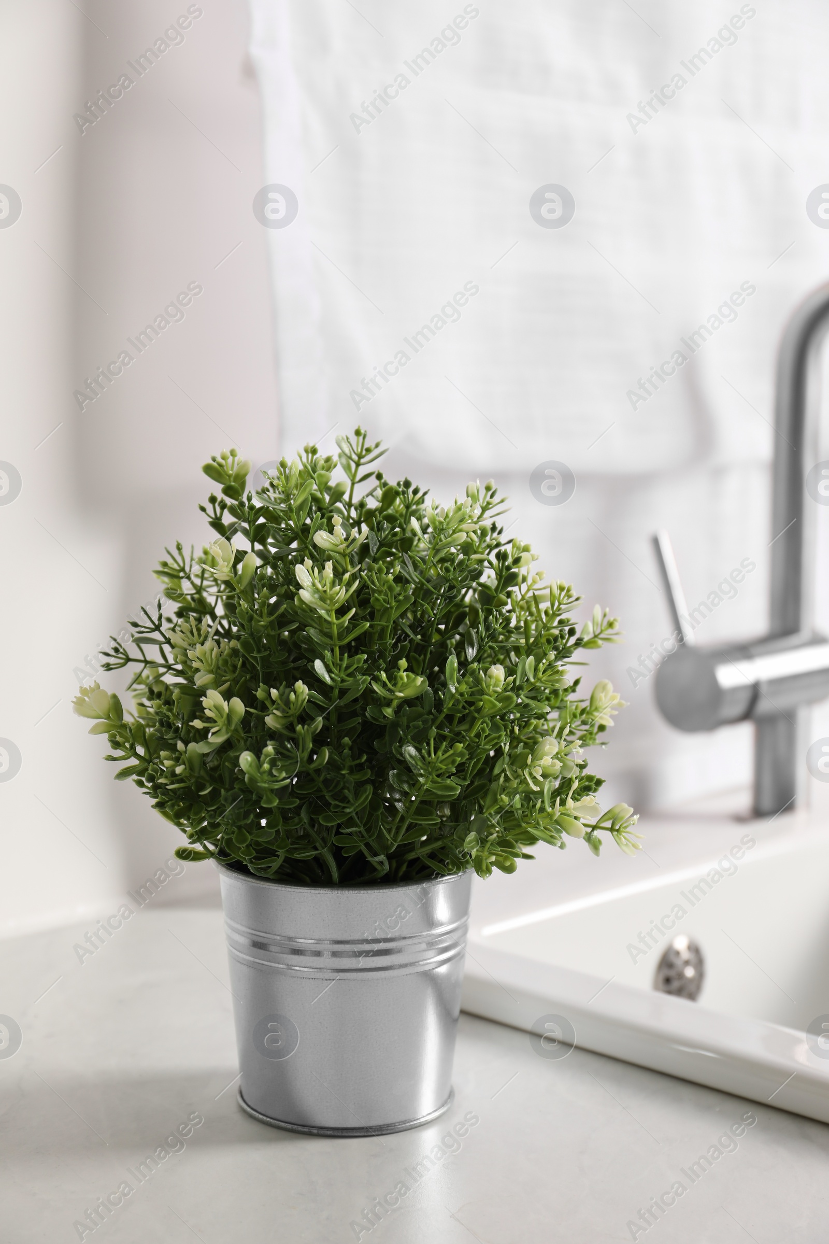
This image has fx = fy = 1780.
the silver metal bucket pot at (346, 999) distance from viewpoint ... 68.6 centimeters
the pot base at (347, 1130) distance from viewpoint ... 70.2 centimeters
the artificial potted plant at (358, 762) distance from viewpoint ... 66.6 centimeters
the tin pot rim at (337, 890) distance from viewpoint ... 67.9 centimeters
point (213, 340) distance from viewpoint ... 102.0 centimeters
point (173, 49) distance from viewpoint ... 98.8 centimeters
